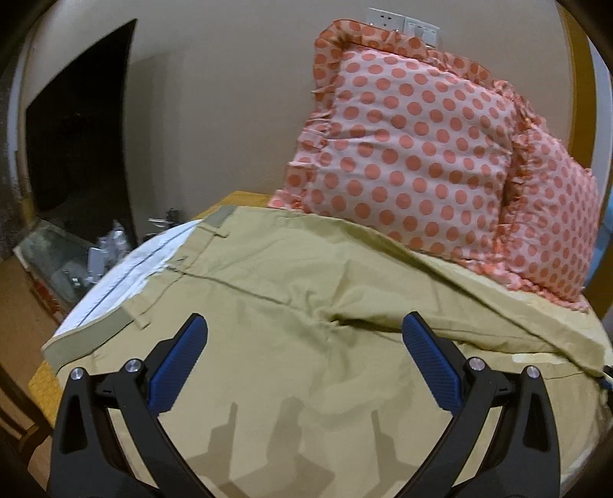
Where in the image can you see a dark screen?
(81, 126)

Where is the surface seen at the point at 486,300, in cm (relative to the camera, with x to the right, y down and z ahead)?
(26.9, 7.5, 27.1)

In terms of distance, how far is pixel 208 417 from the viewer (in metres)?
0.138

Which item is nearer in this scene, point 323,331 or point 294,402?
point 294,402

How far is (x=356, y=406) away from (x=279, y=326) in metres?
0.106

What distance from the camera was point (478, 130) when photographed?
12.47 inches

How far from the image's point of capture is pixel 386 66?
1.060ft

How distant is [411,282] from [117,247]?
69.6cm

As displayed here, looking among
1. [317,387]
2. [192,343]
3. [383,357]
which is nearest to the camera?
[192,343]

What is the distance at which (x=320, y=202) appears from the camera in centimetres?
42.2

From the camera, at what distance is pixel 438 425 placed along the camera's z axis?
0.473ft

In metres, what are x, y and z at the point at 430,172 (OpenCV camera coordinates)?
(0.217, -0.137, 0.357)

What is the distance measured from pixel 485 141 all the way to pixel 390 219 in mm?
264

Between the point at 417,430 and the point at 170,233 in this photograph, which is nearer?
the point at 417,430

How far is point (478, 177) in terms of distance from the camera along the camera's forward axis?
0.340 meters

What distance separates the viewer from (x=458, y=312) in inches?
9.98

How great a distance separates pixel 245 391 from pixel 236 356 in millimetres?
36

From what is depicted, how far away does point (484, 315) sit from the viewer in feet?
0.832

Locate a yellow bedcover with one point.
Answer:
(42, 387)
